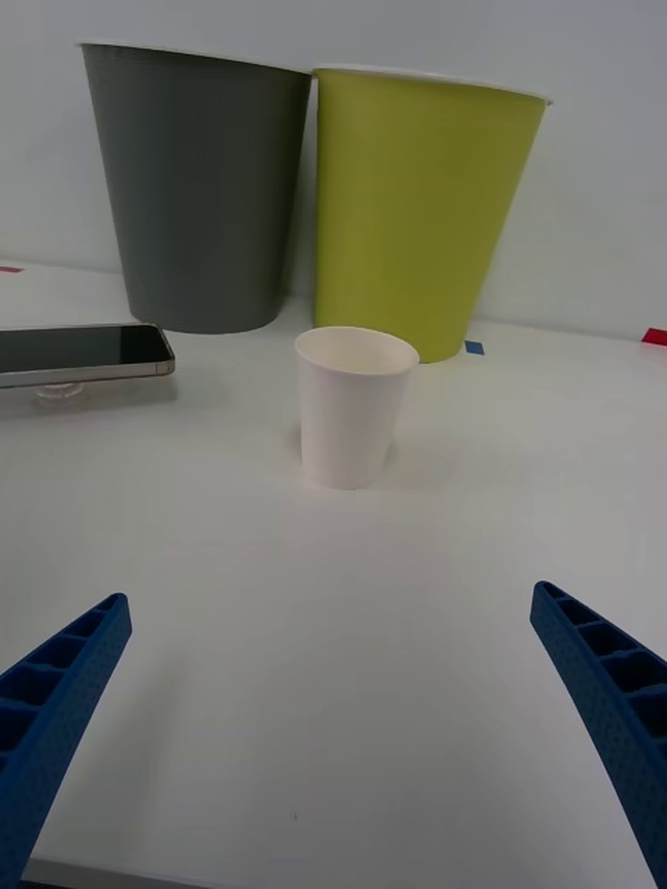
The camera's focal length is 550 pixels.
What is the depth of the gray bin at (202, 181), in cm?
49.4
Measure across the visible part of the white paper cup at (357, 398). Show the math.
Actual size ≈ 9.9 cm
Edges: (357, 328), (357, 488)
Size in the image = 488 − 328 = 160 px
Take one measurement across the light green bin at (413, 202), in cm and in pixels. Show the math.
Actual size ≈ 16.7 cm
Edges: (319, 172), (497, 234)
Size in the image = √((497 − 319)² + (234 − 172)²) = 188 px
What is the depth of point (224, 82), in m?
0.410
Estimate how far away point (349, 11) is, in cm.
51.0
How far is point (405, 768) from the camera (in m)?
0.195
